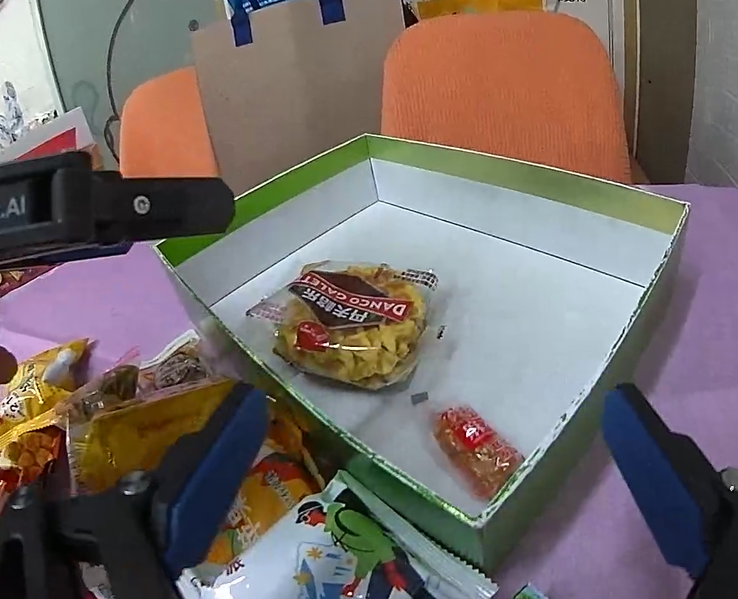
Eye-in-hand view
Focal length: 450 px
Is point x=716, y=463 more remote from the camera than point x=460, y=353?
no
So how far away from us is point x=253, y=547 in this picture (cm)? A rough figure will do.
14 centimetres
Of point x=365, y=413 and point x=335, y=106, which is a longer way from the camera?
point x=335, y=106
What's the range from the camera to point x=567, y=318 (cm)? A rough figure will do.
25 centimetres
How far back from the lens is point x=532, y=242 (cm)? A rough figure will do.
30 centimetres
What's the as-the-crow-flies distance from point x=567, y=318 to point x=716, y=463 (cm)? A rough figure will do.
13 centimetres
